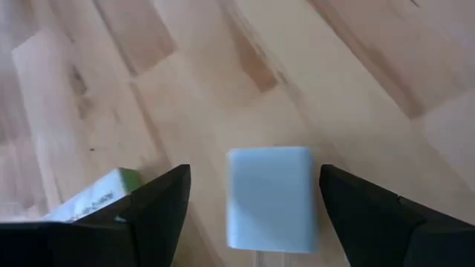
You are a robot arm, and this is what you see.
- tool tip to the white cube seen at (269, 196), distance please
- 1.0 centimeters
